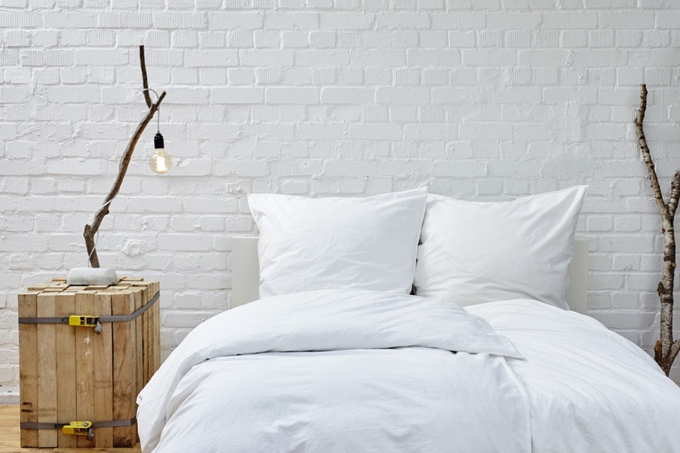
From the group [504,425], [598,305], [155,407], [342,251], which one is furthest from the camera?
[598,305]

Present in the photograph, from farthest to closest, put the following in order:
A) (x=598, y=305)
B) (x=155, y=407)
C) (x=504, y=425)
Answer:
(x=598, y=305)
(x=155, y=407)
(x=504, y=425)

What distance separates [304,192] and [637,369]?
1.70m

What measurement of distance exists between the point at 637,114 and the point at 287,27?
1.57 metres

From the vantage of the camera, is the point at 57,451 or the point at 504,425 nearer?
the point at 504,425

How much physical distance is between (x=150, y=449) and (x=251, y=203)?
127cm

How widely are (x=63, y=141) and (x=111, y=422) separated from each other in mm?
1248

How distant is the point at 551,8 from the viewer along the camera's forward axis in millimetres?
3083

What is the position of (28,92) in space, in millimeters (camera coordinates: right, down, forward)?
(-1345, -579, 3171)

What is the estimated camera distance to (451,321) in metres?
1.90

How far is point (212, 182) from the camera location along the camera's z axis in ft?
10.4

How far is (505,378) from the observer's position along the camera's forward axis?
1687mm

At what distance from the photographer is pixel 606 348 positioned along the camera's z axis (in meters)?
1.97

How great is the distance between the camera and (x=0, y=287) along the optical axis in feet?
10.6

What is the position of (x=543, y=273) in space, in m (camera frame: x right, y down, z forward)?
(0.76, 0.18, 2.69)

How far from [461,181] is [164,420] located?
1.73 m

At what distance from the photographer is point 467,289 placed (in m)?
2.66

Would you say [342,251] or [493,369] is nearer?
[493,369]

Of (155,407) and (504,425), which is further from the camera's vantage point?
(155,407)

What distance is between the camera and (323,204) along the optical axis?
284 centimetres

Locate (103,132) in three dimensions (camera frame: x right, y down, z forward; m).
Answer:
(-1.03, -0.41, 3.17)

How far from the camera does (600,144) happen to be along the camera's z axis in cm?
311

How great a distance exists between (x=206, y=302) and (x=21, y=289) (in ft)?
2.65
